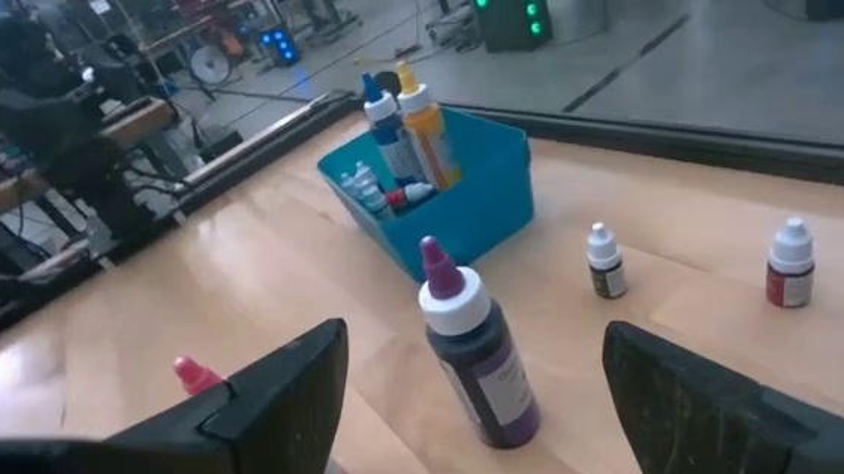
<question>With left and right reversed by mistake, which of the white ribbed cap seen at [790, 251] or the orange-bodied bottle seen at [425, 127] would be picked as 'the one on the right'?</question>
<answer>the orange-bodied bottle</answer>
<question>Which direction, right or left in the image, do you nudge the white ribbed cap seen at [790, 251] to move it farther from the orange-bodied bottle seen at [425, 127]?</question>
<answer>right</answer>
